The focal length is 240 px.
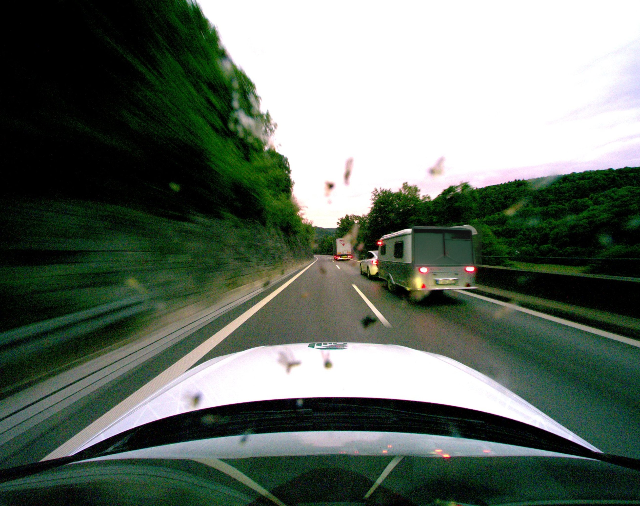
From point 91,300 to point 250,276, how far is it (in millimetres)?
6881

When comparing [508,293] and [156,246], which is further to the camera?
[508,293]

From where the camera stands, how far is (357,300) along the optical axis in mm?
7638

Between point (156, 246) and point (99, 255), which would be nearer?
point (99, 255)

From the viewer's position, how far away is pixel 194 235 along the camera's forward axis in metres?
7.54

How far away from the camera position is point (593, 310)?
5095mm

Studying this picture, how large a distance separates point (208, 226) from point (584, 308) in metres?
10.8

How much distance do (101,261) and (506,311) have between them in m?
8.85

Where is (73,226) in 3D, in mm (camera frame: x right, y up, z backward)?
(-4820, 484, -4607)

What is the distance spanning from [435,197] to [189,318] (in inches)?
2578

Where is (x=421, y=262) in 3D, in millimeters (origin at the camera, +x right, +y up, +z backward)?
(2433, -265, -6034)

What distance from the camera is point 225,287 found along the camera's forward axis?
27.4 feet

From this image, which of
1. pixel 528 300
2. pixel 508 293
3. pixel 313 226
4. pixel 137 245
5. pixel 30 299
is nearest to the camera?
pixel 30 299

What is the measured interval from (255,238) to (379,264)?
750cm

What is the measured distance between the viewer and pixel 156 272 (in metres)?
5.39

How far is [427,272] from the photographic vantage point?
5.95 meters

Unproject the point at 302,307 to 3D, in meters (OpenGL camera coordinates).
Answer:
(-0.63, -1.57, -6.84)

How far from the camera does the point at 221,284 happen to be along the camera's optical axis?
820 cm

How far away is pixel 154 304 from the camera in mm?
5048

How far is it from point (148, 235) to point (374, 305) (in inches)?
235

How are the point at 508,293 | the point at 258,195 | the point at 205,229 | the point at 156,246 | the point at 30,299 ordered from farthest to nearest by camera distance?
the point at 258,195 > the point at 205,229 > the point at 508,293 > the point at 156,246 > the point at 30,299

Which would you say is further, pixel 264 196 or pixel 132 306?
pixel 264 196

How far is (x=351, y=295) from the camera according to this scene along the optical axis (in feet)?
28.0
